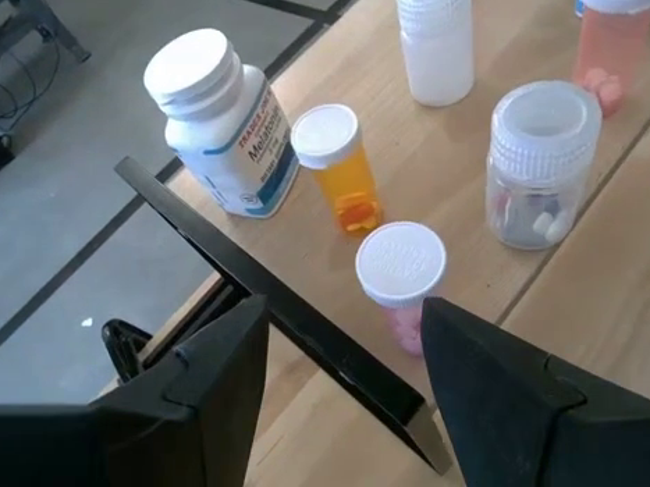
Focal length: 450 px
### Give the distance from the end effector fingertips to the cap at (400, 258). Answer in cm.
3.1 centimetres.

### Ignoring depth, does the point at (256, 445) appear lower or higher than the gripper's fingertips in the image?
Lower.

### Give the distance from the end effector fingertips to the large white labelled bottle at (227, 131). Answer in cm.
11.3 centimetres.

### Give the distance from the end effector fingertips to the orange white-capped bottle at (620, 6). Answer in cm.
15.8 centimetres.

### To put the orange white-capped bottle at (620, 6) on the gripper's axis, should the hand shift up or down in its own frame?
Up.

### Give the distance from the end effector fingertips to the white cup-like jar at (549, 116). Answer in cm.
9.7 centimetres.

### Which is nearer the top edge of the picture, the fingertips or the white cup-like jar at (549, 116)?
The white cup-like jar at (549, 116).

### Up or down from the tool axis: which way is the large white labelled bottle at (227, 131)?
Up.

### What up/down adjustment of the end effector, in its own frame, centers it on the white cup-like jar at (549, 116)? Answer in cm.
Up by 4.4 centimetres.

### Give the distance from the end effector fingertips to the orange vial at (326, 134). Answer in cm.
8.2 centimetres.

